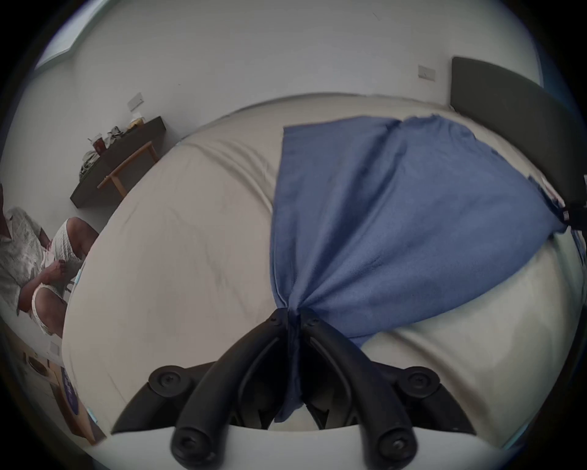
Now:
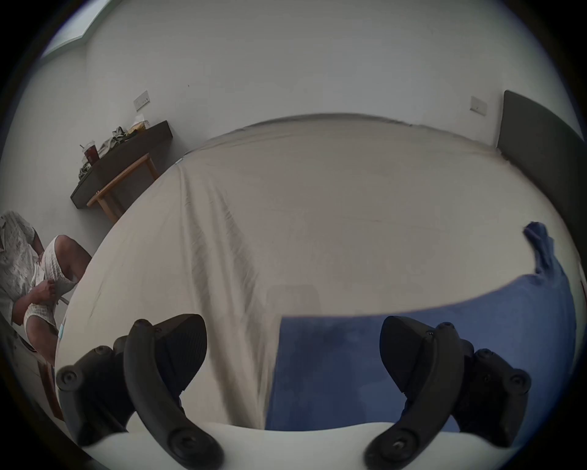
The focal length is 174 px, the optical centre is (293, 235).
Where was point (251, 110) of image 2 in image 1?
[233, 99]
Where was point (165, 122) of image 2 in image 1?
[159, 117]
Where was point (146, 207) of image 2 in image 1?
[166, 164]
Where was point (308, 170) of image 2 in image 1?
[279, 121]
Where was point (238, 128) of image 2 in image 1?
[223, 114]
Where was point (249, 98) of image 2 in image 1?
[230, 90]
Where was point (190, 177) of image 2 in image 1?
[198, 142]
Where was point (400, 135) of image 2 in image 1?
[348, 100]
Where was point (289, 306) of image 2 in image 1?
[273, 151]
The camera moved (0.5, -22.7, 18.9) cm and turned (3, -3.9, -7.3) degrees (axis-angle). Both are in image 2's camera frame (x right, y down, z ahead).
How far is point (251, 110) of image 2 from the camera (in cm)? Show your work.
In image 1: (233, 99)
Lens distortion: too large to triangulate
Depth ≈ 77.3 cm
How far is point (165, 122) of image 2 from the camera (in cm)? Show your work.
In image 1: (159, 117)
Lens distortion: too large to triangulate
Depth ≈ 78.1 cm
